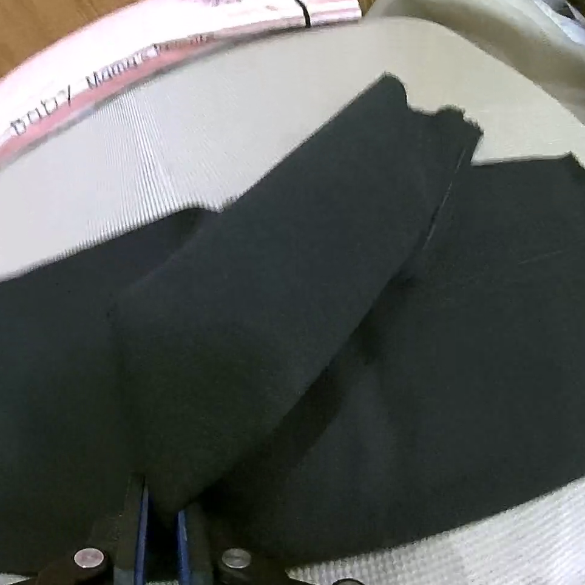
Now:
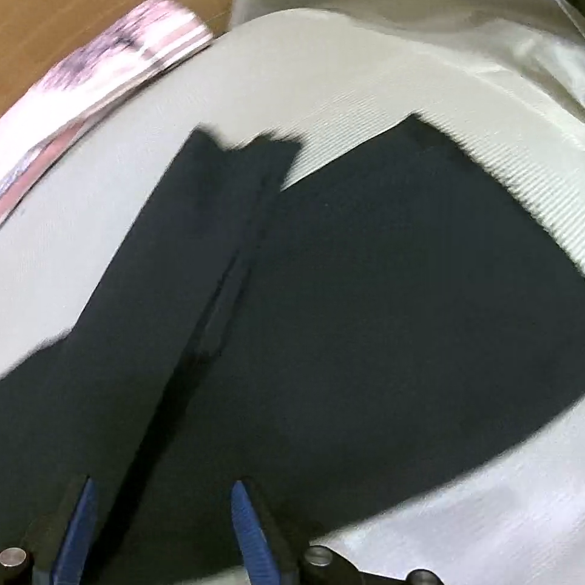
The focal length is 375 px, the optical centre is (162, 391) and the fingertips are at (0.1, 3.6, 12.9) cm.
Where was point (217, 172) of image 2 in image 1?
[406, 121]
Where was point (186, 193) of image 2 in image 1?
[378, 132]
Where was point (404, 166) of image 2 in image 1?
[562, 195]
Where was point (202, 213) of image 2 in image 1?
[398, 157]
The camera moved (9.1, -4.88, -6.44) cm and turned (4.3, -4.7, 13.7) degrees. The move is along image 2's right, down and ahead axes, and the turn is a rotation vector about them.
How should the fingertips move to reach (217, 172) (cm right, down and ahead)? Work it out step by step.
In image 1: (406, 121)
Lens distortion: too large to triangulate
Depth ≈ 22.7 cm
Right of the camera ≈ 3.8 cm
Down from the camera ≈ -15.2 cm
From the fingertips = (right, down, depth) - fingertips = (3.8, -15.2, 22.7) - (0.1, 3.6, 12.9) = (3.7, -18.8, 9.8) cm
Between the fingers? no
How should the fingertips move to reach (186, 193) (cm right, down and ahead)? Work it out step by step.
In image 1: (378, 132)
Lens distortion: too large to triangulate
Depth ≈ 22.5 cm
Right of the camera ≈ 1.6 cm
Down from the camera ≈ -13.2 cm
From the fingertips = (right, down, depth) - fingertips = (1.6, -13.2, 22.5) - (0.1, 3.6, 12.9) = (1.5, -16.8, 9.6) cm
Between the fingers? no
